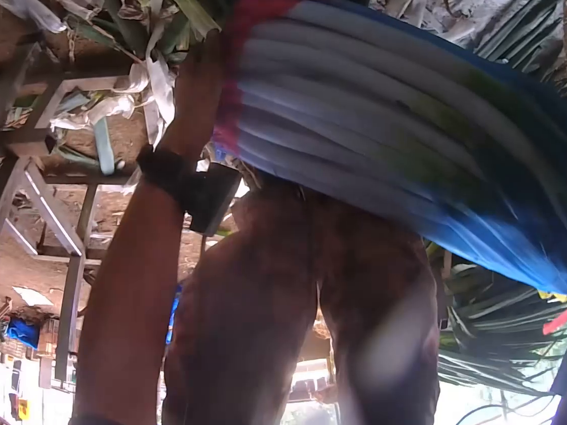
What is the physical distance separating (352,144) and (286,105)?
87 millimetres

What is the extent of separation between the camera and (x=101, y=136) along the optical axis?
1.690ft

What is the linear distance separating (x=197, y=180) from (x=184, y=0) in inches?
9.82

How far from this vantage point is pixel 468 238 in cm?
34.4

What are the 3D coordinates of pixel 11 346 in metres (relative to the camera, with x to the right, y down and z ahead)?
(-3.592, 1.940, 2.706)

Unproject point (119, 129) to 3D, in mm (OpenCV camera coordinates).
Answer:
(-311, -158, 521)

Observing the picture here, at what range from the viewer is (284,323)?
14.20 inches

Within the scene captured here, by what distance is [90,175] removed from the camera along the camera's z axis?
0.587 metres

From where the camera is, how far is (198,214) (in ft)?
0.935

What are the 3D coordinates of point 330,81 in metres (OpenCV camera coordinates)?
(0.053, -0.138, 0.309)

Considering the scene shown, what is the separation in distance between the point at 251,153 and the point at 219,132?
5.3cm

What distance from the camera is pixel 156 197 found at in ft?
0.872

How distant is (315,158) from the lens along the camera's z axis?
374mm

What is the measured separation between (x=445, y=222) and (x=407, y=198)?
0.059m

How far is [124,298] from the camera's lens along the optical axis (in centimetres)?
22.6

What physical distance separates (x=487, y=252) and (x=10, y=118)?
31.52 inches

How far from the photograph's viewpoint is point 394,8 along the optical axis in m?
0.374
